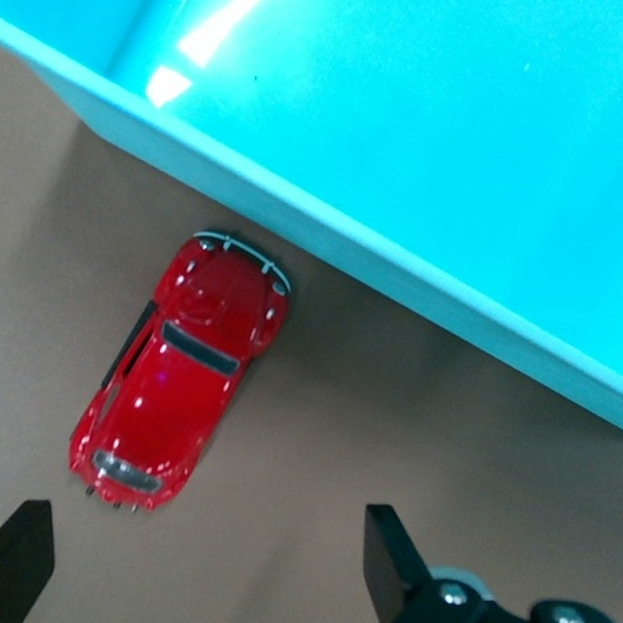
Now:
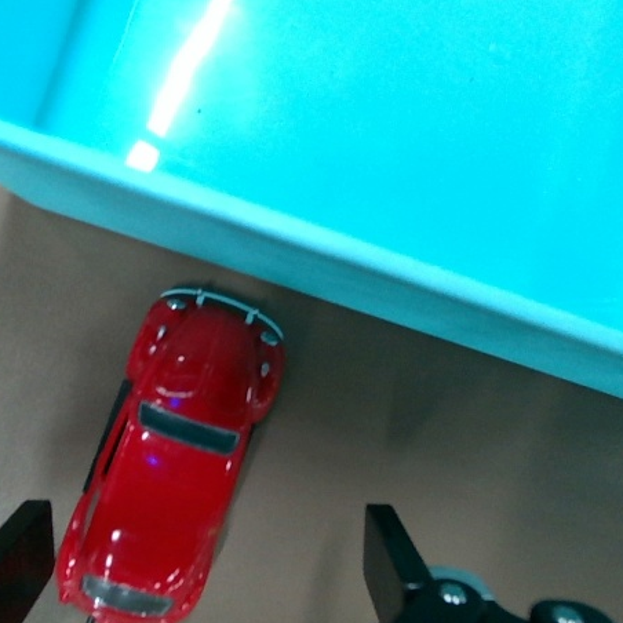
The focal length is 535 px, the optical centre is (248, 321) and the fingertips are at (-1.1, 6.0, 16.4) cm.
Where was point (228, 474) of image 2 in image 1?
[225, 392]
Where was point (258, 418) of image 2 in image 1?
[257, 353]
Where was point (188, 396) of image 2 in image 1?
[203, 323]
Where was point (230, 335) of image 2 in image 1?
[247, 280]
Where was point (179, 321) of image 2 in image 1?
[207, 260]
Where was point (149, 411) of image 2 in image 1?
[170, 329]
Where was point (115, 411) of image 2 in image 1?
[139, 324]
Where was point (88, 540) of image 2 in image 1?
[103, 425]
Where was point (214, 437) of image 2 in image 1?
[219, 361]
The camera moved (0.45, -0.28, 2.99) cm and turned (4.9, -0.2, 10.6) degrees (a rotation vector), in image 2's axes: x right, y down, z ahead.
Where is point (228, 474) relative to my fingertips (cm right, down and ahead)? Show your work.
Match in image 1: (225, 392)
Lens distortion: small
Without the rotation = (225, 392) rotated by (-4.9, 0.2, -10.6) degrees = (244, 442)
Parallax in y = 442 - 474 = -32 px
Pixels from centre = 442 - 321 = 121 px
Depth = (focal length * move down - pixels from centre * move ahead) / parallax = (535 * (-0.28) - 121 * 2.99) / (-32) = (-149.8 - 361.79) / (-32) = -511.59 / (-32) = 16.0 cm
Right of the camera = (x - centre x) * depth / focal length = (228 - 248) * 16.0 / 535 = -0.6 cm
Down from the camera = (y - centre y) * depth / focal length = (474 - 321) * 16.0 / 535 = 4.6 cm
Offset = (right, down, depth) - fingertips = (-0.6, 4.6, 16.0) - (-1.1, 6.0, 16.4) = (0.5, -1.4, -0.4) cm
Between the fingers? maybe
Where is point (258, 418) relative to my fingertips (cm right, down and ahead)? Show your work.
Match in image 1: (257, 353)
Lens distortion: small
Without the rotation = (257, 353) rotated by (-4.9, 0.2, -10.6) degrees = (269, 397)
Parallax in y = 397 - 418 = -21 px
Pixels from centre = 397 - 321 = 76 px
Depth = (focal length * move down - pixels from centre * move ahead) / parallax = (535 * (-0.28) - 76 * 2.99) / (-21) = (-149.8 - 227.24) / (-21) = -377.04 / (-21) = 18.0 cm
Right of the camera = (x - centre x) * depth / focal length = (258 - 248) * 18.0 / 535 = 0.3 cm
Down from the camera = (y - centre y) * depth / focal length = (418 - 321) * 18.0 / 535 = 3.3 cm
Offset = (right, down, depth) - fingertips = (0.3, 3.3, 18.0) - (-1.1, 6.0, 16.4) = (1.4, -2.7, 1.6) cm
Between the fingers? no
